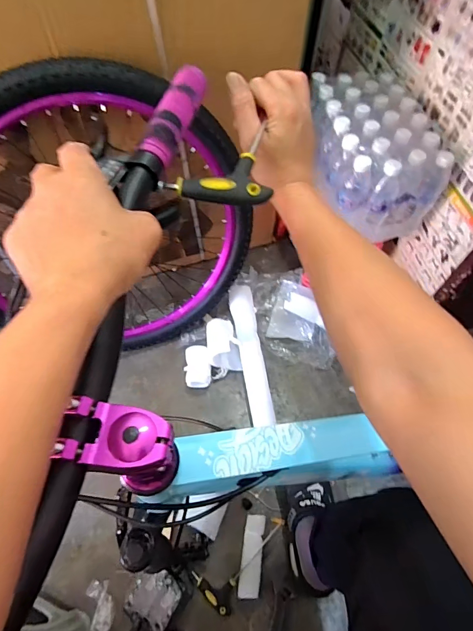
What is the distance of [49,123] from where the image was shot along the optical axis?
66.3 cm

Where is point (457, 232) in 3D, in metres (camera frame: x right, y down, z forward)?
(0.492, -0.185, 0.841)

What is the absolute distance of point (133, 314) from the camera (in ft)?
3.56

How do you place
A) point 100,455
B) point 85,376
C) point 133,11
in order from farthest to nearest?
point 133,11
point 85,376
point 100,455

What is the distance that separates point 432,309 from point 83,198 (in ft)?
0.83

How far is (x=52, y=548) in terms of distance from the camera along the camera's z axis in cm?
22.0

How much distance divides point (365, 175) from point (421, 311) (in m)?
0.59

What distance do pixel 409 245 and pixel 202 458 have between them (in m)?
0.90

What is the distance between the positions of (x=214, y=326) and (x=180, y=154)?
1.410ft

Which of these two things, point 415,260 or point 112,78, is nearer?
point 112,78

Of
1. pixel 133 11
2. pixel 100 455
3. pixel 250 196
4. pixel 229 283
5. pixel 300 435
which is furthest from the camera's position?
pixel 229 283

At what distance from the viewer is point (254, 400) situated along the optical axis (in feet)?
3.10

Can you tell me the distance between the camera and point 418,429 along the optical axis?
231mm

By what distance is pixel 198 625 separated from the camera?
73.5cm

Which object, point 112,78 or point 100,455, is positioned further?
point 112,78

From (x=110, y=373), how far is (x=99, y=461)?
0.221 ft

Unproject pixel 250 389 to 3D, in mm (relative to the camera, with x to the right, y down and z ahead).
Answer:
(37, 188, 960)

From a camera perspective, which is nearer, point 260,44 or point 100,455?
point 100,455

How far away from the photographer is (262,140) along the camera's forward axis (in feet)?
1.24

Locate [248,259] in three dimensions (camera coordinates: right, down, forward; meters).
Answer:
(0.040, -0.177, 1.201)

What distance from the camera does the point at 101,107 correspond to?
662 millimetres

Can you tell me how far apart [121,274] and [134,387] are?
0.81 metres

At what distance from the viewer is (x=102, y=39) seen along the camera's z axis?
62.4 centimetres
